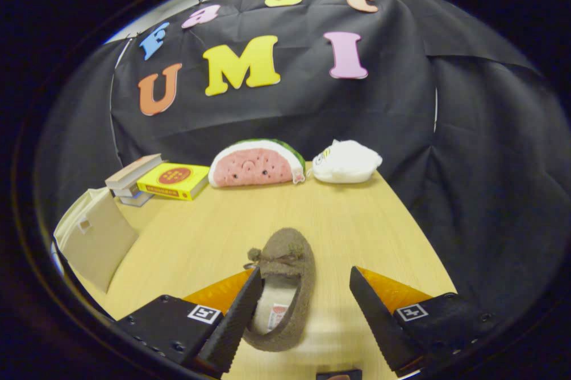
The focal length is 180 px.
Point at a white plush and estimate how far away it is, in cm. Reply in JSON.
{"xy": [346, 163], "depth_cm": 48.5}
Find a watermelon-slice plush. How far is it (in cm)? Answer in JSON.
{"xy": [261, 160], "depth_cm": 50.5}
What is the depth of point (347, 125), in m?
0.76
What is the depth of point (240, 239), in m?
0.35
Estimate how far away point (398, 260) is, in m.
0.26
